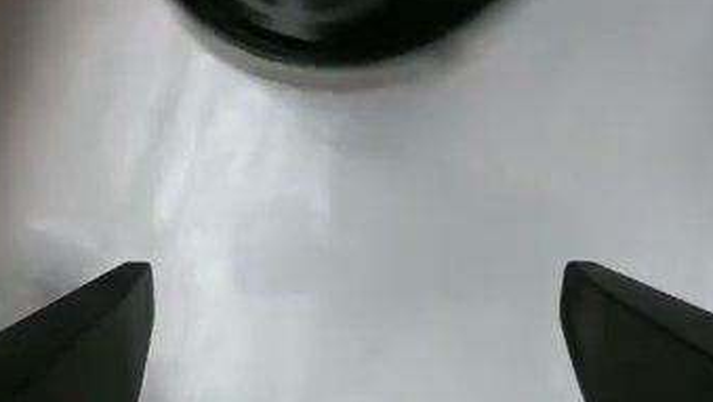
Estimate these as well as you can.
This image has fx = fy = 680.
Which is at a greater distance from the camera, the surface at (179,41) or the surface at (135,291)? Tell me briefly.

It would be the surface at (179,41).

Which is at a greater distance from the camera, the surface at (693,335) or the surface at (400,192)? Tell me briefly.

It would be the surface at (400,192).

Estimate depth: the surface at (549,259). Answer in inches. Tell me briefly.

I'd say 9.1 inches.

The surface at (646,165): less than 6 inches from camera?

no

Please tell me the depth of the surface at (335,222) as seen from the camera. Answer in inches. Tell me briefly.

I'd estimate 9.1 inches.

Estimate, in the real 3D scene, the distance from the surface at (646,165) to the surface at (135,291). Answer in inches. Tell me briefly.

It's about 7.4 inches.

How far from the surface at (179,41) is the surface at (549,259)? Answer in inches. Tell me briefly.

~5.7 inches

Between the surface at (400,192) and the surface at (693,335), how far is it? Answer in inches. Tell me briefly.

About 6.0 inches, straight-line.

